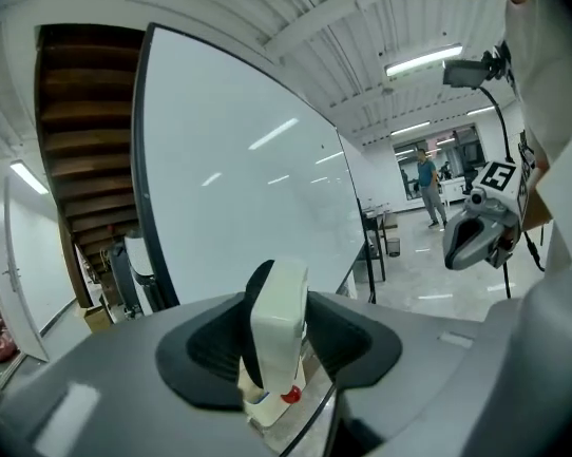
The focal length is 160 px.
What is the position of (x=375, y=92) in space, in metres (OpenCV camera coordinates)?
(1.685, -2.465, 2.150)

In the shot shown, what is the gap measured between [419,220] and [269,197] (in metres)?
5.173

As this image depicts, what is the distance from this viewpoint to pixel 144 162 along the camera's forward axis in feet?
0.566

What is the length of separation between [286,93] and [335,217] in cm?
59.9

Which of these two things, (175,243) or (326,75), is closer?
(175,243)

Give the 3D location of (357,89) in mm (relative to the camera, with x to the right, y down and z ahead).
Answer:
(1302, -2436, 2121)

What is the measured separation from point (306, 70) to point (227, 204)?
245.1 centimetres

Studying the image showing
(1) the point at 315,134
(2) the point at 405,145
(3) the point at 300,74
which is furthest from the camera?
(2) the point at 405,145

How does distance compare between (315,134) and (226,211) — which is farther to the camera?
(315,134)

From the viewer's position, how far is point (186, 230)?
222 mm

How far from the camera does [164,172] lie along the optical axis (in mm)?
198

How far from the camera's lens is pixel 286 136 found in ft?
1.616

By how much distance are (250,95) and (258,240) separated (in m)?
0.420

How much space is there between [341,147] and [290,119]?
27.16 inches

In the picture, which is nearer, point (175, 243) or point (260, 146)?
point (175, 243)

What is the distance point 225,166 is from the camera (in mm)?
292

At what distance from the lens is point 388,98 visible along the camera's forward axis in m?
2.478

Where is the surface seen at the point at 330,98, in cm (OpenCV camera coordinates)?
(84.3, -232.7, 232.4)

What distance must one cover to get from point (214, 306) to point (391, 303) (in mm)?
1967

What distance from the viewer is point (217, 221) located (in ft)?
0.884

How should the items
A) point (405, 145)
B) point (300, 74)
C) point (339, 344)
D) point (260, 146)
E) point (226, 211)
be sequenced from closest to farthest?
point (339, 344)
point (226, 211)
point (260, 146)
point (300, 74)
point (405, 145)

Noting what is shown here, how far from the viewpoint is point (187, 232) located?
0.733ft

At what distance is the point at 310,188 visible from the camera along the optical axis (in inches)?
22.56
